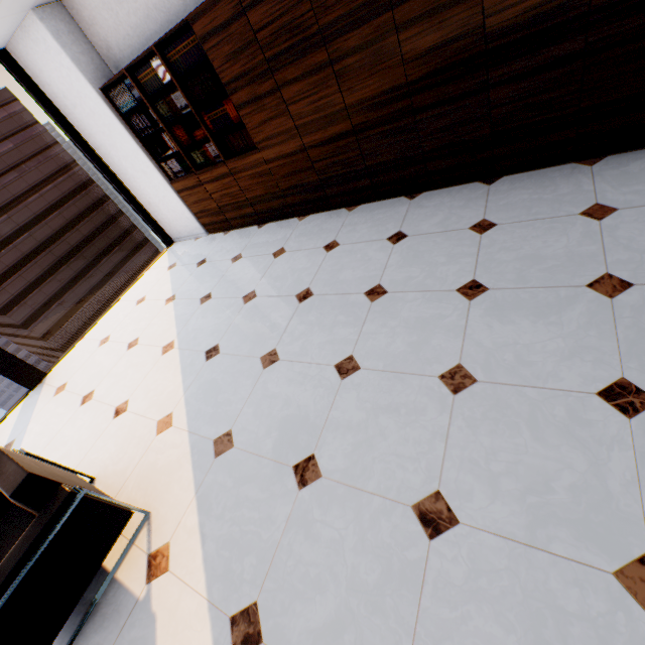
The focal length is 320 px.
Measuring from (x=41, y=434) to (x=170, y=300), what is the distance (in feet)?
6.55

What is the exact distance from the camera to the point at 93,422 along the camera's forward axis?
3.22 meters

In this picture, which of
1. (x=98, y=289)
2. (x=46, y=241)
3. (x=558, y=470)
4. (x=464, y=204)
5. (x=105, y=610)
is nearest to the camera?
(x=558, y=470)

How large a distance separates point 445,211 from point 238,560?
3178 millimetres

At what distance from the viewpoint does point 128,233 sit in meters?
58.7

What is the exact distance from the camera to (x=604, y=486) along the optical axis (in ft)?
4.44

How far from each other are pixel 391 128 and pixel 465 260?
1543 mm

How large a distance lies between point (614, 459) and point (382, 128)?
3.09m

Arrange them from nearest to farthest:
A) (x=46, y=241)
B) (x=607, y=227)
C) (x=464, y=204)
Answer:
(x=607, y=227), (x=464, y=204), (x=46, y=241)

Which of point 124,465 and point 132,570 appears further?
point 124,465

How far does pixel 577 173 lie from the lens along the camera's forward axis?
105 inches

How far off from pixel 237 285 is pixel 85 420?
6.88 ft

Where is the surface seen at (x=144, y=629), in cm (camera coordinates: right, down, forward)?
(-96, 166, 174)

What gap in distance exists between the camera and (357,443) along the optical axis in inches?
75.9

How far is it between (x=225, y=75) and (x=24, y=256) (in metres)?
61.1

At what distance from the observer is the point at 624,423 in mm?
1462

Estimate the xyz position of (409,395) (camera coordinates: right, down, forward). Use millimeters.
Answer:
(539, 451, 1992)

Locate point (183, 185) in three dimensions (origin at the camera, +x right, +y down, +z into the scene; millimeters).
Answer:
(-2033, -2003, 4730)

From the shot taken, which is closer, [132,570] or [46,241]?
[132,570]

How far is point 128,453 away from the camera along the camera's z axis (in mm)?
2713

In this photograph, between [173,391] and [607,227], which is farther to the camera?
[173,391]

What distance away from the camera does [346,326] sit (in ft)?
8.62

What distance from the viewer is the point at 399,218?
3.35m
